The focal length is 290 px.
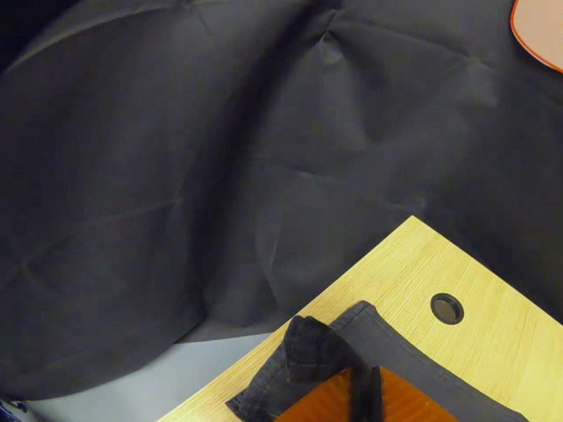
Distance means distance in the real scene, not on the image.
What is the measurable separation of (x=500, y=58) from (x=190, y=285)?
898mm

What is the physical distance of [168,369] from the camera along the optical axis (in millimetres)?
866

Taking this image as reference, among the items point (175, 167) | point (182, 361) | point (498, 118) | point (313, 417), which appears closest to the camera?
point (313, 417)

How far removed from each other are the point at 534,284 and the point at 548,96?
40.0 centimetres

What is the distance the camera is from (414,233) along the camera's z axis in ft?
1.45

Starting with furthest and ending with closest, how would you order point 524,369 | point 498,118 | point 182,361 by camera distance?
point 182,361
point 498,118
point 524,369

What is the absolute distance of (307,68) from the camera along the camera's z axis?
20.15 inches

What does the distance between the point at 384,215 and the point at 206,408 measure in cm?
52.6

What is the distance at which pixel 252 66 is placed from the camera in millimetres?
468

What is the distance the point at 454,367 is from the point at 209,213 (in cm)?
58.5

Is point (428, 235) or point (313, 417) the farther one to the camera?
point (428, 235)

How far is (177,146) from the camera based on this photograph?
50.0cm

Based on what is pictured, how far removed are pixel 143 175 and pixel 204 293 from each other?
48.6cm

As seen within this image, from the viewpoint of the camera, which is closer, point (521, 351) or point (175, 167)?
point (521, 351)

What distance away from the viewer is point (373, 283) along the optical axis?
1.181ft

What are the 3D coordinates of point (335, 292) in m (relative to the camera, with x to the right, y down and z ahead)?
(0.067, 0.119, 0.348)

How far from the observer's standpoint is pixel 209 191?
0.61 metres

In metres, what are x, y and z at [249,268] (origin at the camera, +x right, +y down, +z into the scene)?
(-0.096, 0.183, 0.808)

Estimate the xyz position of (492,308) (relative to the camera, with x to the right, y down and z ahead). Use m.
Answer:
(0.314, 0.166, 0.320)

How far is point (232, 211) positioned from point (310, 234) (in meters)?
0.20

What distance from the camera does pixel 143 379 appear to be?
0.82 meters

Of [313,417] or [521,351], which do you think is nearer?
[313,417]

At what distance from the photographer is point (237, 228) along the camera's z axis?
0.73 metres
